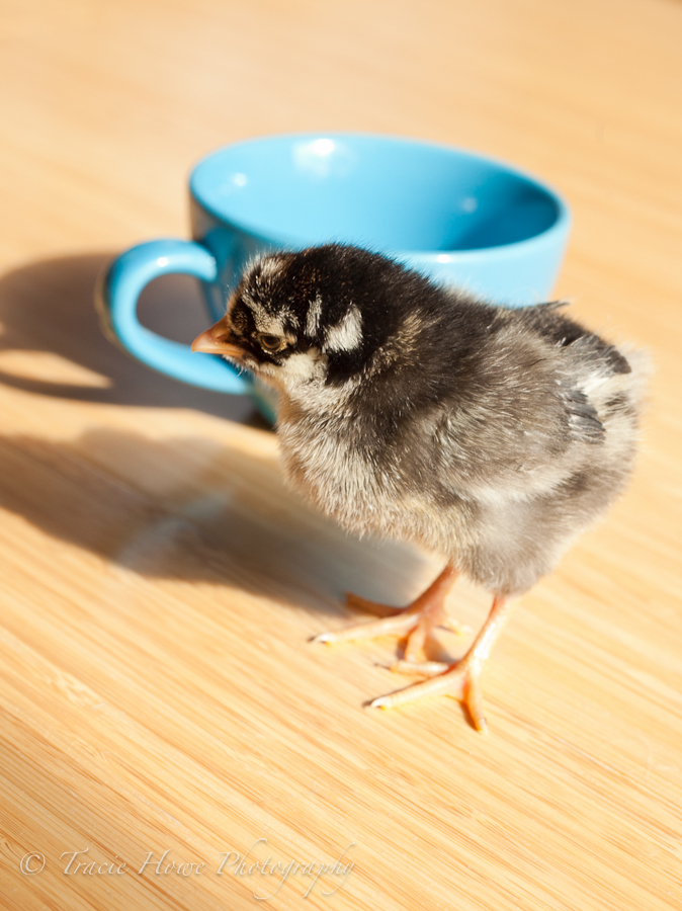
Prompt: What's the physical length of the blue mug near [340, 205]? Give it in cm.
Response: Approximately 12.5 cm

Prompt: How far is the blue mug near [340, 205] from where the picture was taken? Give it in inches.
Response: Approximately 15.4 in

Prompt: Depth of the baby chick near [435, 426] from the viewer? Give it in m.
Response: Approximately 0.266 m

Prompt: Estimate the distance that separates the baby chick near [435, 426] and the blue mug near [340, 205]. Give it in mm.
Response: Approximately 142 mm

